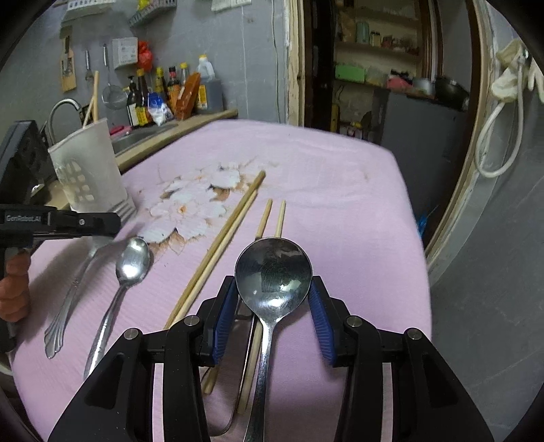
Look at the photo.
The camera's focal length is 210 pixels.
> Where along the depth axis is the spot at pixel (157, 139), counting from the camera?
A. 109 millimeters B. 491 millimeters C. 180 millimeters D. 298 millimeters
B
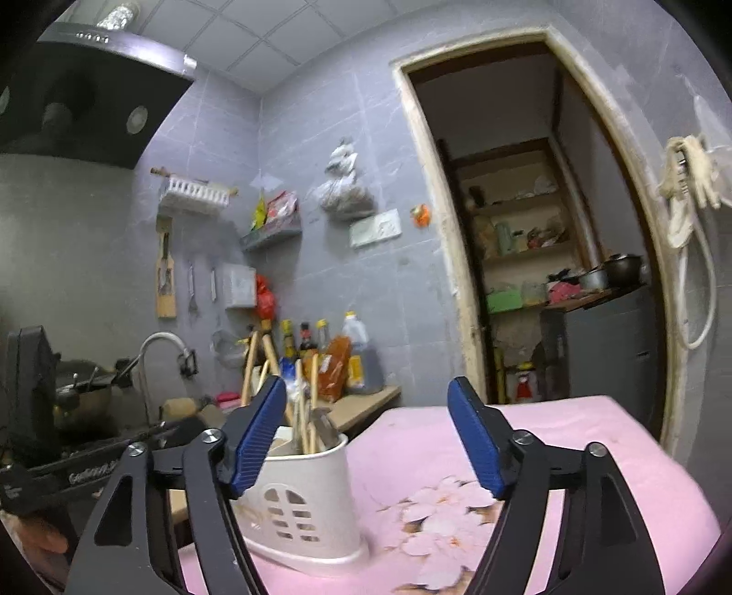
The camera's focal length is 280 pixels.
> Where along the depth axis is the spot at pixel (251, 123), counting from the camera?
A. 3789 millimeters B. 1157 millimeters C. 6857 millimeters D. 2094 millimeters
B
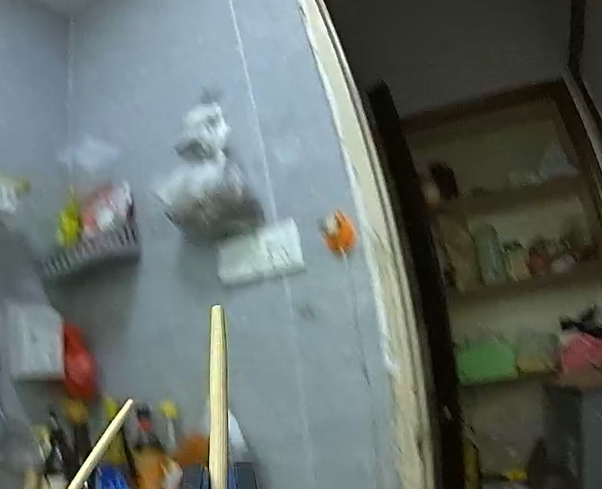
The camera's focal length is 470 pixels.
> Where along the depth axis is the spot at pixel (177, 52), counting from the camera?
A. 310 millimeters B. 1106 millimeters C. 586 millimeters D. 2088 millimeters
B
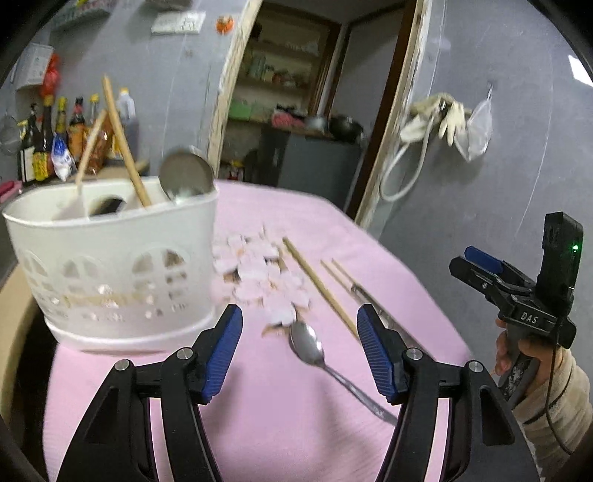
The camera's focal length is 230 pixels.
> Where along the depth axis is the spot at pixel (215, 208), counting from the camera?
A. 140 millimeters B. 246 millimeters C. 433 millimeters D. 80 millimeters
A
